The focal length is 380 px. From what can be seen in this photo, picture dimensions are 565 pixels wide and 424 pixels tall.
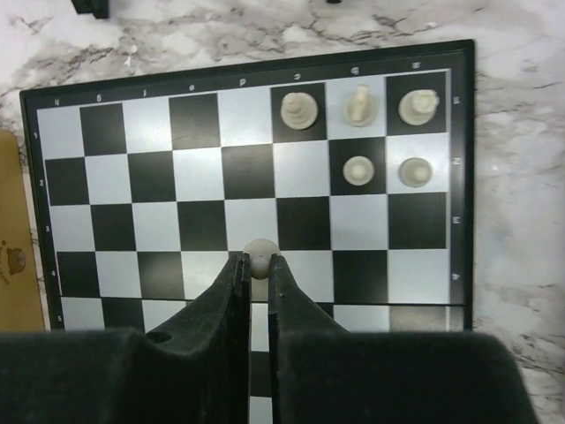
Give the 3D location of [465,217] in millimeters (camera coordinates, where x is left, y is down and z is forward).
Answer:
(-99, 3, 209)

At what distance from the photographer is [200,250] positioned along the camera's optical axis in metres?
0.240

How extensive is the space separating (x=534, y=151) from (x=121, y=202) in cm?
24.8

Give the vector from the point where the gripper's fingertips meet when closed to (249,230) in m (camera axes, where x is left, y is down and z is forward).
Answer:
(0.012, -0.009, 0.083)

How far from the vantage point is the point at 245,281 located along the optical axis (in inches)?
4.42

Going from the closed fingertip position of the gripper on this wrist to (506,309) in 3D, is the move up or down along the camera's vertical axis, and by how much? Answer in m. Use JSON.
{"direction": "down", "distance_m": 0.038}

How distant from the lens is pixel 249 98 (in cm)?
22.2

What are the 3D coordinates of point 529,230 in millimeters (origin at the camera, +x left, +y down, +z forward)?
(-140, 11, 219)

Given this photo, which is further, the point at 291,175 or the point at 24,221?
the point at 24,221

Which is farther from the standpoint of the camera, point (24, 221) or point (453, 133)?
point (24, 221)

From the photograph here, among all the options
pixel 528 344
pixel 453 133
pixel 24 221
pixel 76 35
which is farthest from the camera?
pixel 24 221

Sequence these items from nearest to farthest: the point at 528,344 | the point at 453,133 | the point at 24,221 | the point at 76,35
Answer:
the point at 453,133 → the point at 528,344 → the point at 76,35 → the point at 24,221

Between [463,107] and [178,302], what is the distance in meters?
0.203

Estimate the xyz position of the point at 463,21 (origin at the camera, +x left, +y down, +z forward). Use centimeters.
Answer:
(-9.9, -10.5, 21.1)

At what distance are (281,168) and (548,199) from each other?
151 millimetres

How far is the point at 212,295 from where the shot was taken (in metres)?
0.100

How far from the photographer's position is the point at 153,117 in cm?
23.5

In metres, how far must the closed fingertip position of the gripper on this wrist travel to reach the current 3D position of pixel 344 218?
0.085

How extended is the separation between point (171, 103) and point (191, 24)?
0.178ft

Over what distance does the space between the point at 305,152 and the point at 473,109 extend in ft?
0.298

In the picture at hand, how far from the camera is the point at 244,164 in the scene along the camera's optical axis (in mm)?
227

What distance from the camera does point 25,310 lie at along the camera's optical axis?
0.271 meters

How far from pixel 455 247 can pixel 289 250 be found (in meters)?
0.093

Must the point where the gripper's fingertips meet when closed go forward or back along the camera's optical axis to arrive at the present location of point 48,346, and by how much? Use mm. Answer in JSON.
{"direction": "back", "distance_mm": 116}

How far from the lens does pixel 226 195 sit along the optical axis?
23.2 cm

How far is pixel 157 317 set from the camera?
0.252 meters

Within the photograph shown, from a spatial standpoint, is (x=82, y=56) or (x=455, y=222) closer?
(x=455, y=222)
